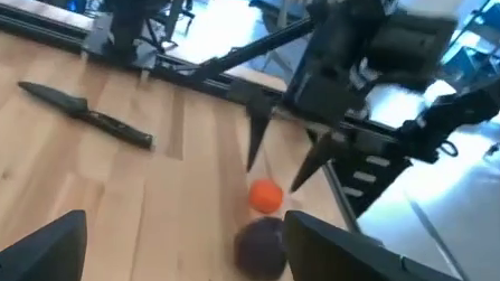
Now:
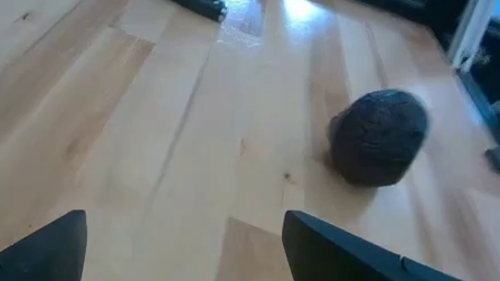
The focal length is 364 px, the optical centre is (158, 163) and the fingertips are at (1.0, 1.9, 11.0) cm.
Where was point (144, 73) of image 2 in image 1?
[103, 213]
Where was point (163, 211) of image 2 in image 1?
out of view
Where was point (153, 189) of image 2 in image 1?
out of view
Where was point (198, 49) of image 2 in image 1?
[138, 182]
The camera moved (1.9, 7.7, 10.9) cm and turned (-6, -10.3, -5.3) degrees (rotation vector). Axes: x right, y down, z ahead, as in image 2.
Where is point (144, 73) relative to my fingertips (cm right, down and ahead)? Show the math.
Same point in image 1: (103, 213)
Lens distortion: small
With the camera's turn undone = (103, 213) rotated by (6, 10.3, 5.3) degrees = (166, 172)
Disparity in y = 172 - 73 = 99 px
Pixels from centre = 172 - 163 = 9 px
Depth = (focal length × move down - pixels from centre × move ahead) / disparity = (364 × 7.7 - 9 × 10.9) / 99 = (2802.8 - 98.1) / 99 = 2704.7 / 99 = 27.3 cm
Right of the camera = (x - centre x) × depth / focal length = (144 - 158) × 27.3 / 364 = -1.1 cm
Down from the camera = (y - centre y) × depth / focal length = (73 - 163) × 27.3 / 364 = -6.8 cm
From the fingertips = (right, down, depth) - fingertips = (-1.1, -6.8, 27.3) - (1.0, 1.9, 11.0) = (-2.1, -8.7, 16.3) cm
Is that point where the fingertips would close? no
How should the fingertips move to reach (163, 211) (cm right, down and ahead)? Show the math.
Same point in image 1: out of view, so can't triangulate
Estimated depth ≈ 19.7 cm
Right of the camera = (x - centre x) × depth / focal length = (163 - 158) × 19.7 / 364 = 0.3 cm
Down from the camera = (y - centre y) × depth / focal length = (211 - 163) × 19.7 / 364 = 2.6 cm
From the fingertips = (right, down, depth) - fingertips = (0.3, 2.6, 19.7) - (1.0, 1.9, 11.0) = (-0.7, 0.7, 8.7) cm
Is that point where the fingertips would close? no
